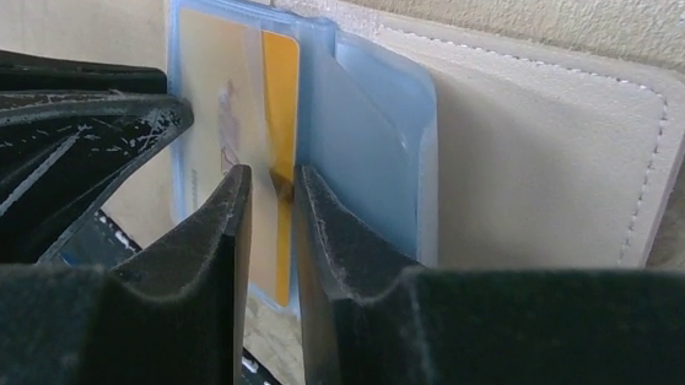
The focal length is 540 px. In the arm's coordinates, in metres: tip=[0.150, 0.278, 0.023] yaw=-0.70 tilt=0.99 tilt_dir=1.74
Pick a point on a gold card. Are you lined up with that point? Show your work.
Gold card: pixel (282, 87)
Spot straight below the gripper: (310, 161)
Offset right in the picture ≈ -0.004 m
Offset up in the picture ≈ 0.023 m
Picture right, in the arm's axes = (cos(yaw), sin(yaw)) = (cos(-0.70), sin(-0.70)) = (0.765, -0.644)
Picture up, in the arm's axes = (-sin(yaw), cos(yaw)) = (0.644, 0.765)
Move = offset right · picture right + offset up · picture up = -0.004 · (0.765, -0.644) + 0.023 · (0.644, 0.765) = (0.012, 0.020) m
New position = tip + move = (0.150, 0.278) + (0.012, 0.020) = (0.162, 0.298) m
Distance to move = √(0.012² + 0.020²) = 0.023 m
Lined up (within 0.02 m)? 0.023 ≥ 0.02, so no
